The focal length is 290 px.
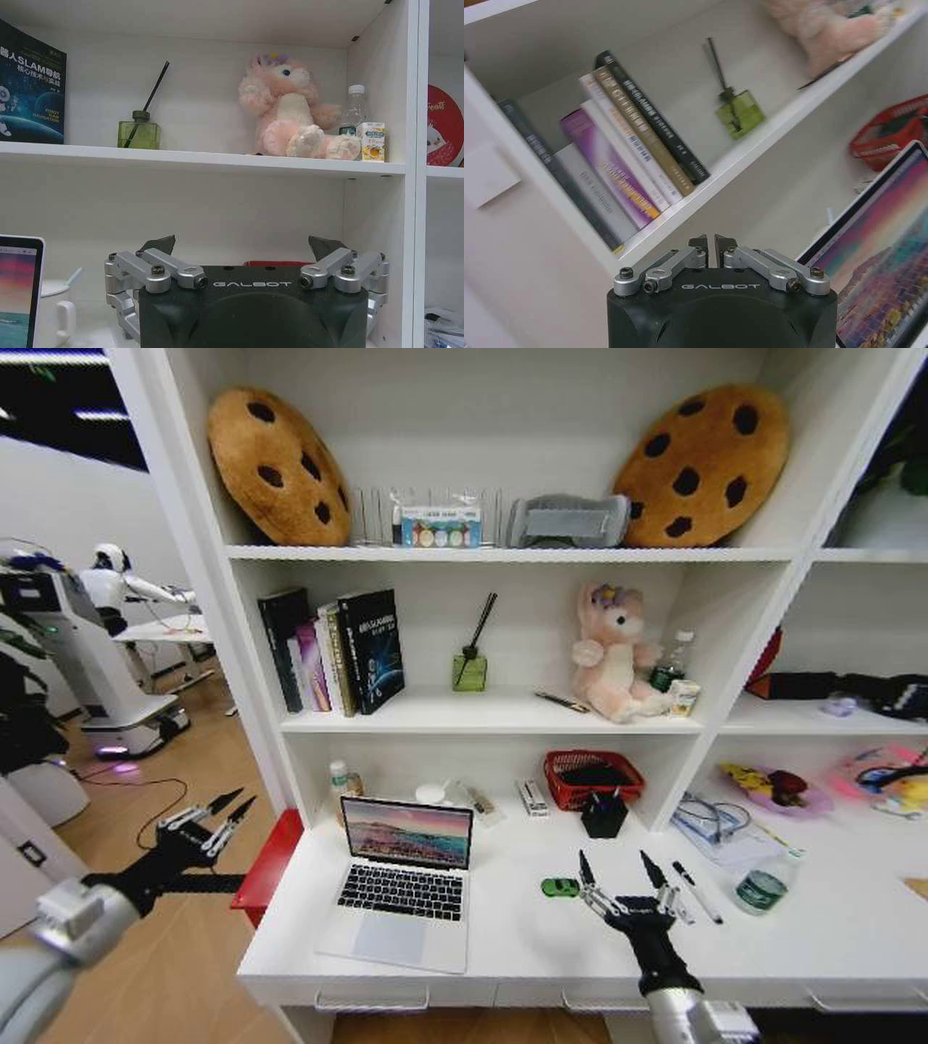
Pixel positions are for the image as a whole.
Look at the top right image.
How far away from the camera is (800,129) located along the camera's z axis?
2.686ft

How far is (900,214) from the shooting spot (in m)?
0.405

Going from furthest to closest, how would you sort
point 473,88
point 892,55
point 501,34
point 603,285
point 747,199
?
point 892,55 > point 747,199 > point 603,285 > point 501,34 > point 473,88

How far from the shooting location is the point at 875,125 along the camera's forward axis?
937 millimetres

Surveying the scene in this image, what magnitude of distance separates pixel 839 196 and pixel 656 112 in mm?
641

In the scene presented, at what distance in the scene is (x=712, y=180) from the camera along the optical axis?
42.6cm

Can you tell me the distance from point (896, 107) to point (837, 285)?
80.5cm

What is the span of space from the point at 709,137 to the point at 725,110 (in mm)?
74

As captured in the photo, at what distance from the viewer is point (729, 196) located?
0.696 metres

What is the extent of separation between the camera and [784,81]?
2.693ft

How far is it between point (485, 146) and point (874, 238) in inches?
26.05

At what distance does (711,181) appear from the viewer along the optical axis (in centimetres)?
43.4

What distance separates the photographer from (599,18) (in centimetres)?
47.4

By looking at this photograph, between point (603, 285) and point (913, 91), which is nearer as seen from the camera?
point (603, 285)

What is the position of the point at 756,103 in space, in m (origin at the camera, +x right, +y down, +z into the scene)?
(0.149, -0.186, 0.711)

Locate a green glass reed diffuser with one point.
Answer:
(738, 112)

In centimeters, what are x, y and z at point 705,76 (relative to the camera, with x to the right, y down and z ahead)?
(2.2, -25.5, 71.7)
